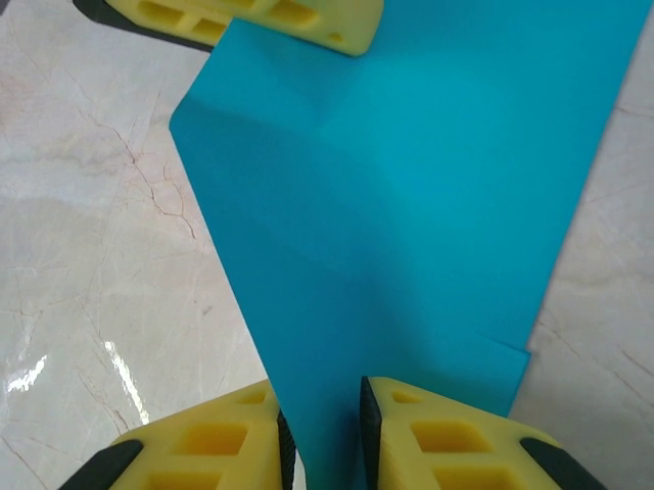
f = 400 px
Question: what's the forward distance to the teal paper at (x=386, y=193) from the fingertips along the approach axis
[mm] Leave out the unit.
Answer: 33

Question: Tell me whether the teal paper is left or right of the end effector.
Answer: right

